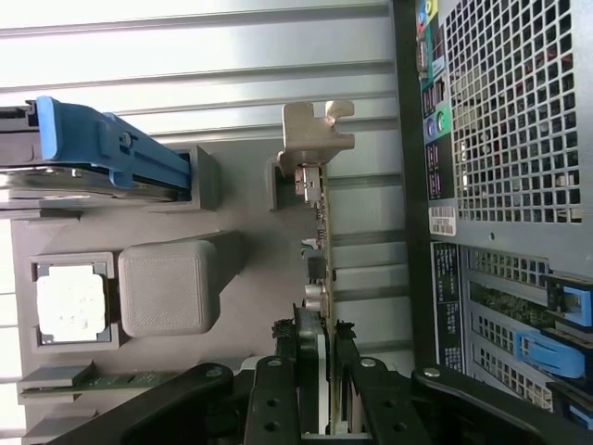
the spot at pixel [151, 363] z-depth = 25.1 cm
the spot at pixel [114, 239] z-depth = 25.0 cm
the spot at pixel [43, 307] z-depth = 23.5 cm
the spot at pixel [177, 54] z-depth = 25.4 cm
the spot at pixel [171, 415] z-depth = 8.5 cm
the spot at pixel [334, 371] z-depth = 13.2 cm
